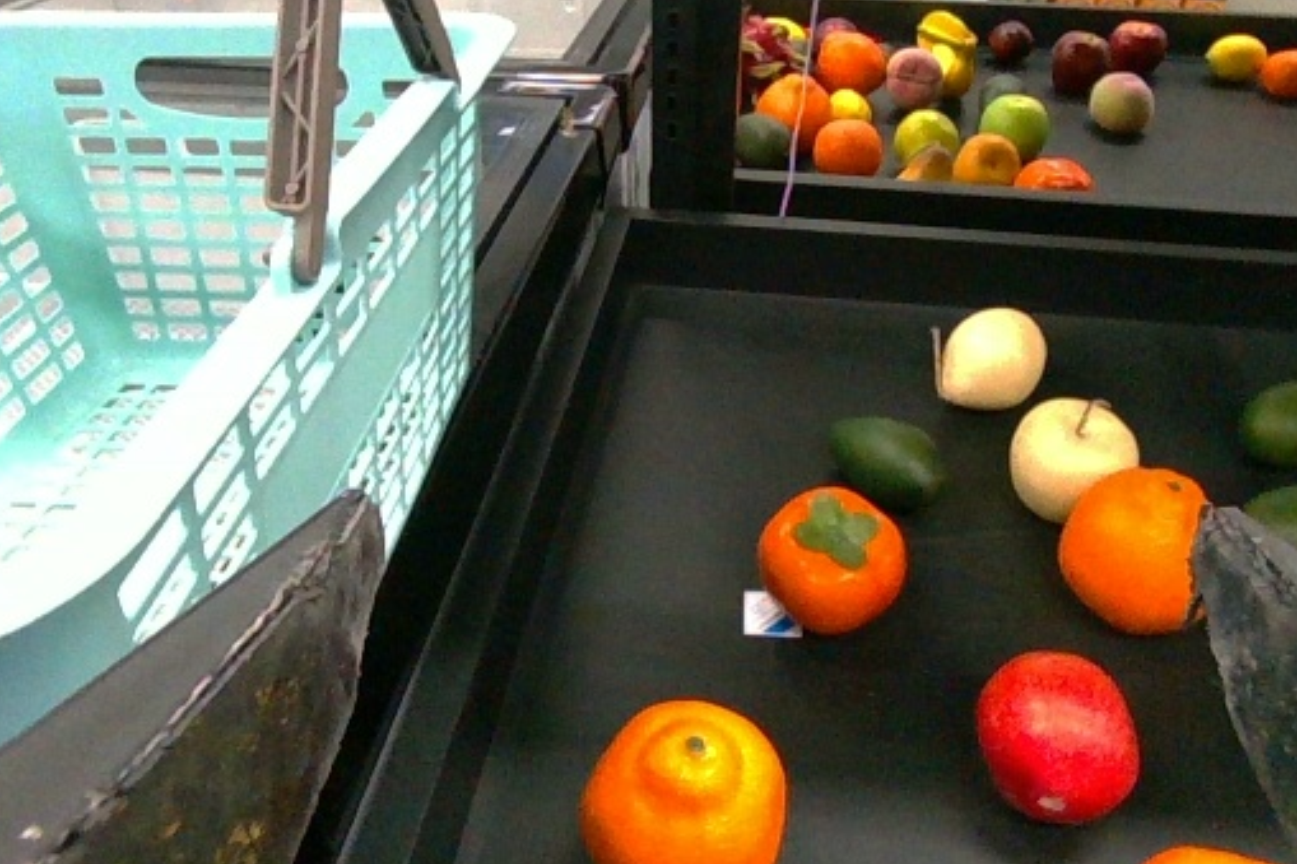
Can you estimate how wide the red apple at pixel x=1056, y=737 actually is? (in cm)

Side to side, the width of the red apple at pixel x=1056, y=737 is about 7.6 cm.

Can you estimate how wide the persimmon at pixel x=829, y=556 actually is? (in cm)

Side to side, the width of the persimmon at pixel x=829, y=556 is about 8.3 cm.

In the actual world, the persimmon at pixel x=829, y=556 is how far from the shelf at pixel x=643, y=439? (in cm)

Between the persimmon at pixel x=829, y=556 and the shelf at pixel x=643, y=439, the distance is 22.2 cm.

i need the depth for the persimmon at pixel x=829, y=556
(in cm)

The camera depth at the persimmon at pixel x=829, y=556 is 58.4 cm.

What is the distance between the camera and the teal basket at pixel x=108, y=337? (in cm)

The depth of the teal basket at pixel x=108, y=337 is 54.3 cm.

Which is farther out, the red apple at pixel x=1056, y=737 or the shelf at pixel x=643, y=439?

Looking at the red apple at pixel x=1056, y=737 and the shelf at pixel x=643, y=439, the one further back is the shelf.

